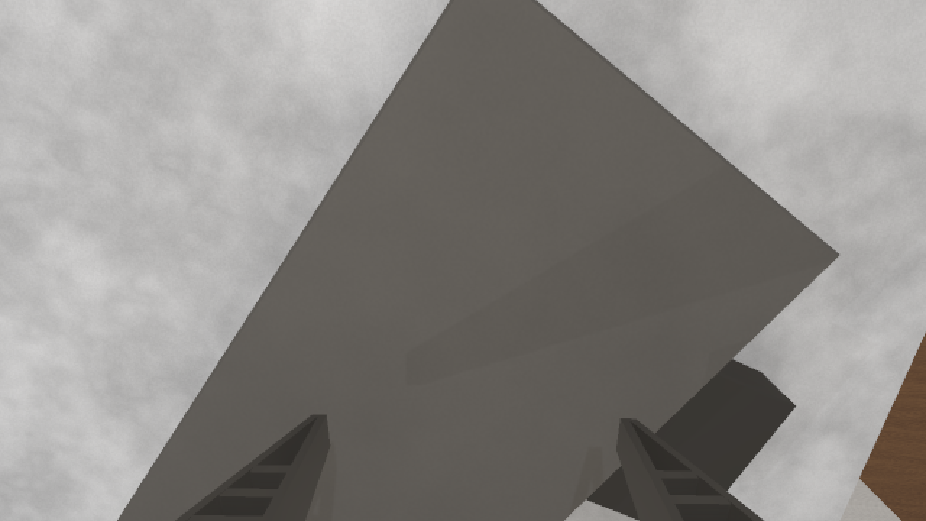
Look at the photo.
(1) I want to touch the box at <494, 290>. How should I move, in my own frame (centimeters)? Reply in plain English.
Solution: Head 0.5 cm to the right, 3.0 cm up and 1.3 cm forward.
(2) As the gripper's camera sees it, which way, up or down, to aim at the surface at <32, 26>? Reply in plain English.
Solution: Up, in the image.
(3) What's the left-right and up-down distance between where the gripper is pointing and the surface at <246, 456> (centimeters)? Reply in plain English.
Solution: That's 6.0 cm to the left and 1.9 cm down.
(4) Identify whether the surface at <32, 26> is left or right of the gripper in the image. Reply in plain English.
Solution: My answer: left.
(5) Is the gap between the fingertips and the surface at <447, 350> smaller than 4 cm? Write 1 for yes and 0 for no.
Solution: 1
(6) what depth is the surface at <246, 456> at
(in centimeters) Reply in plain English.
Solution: Close to 13.1 cm.
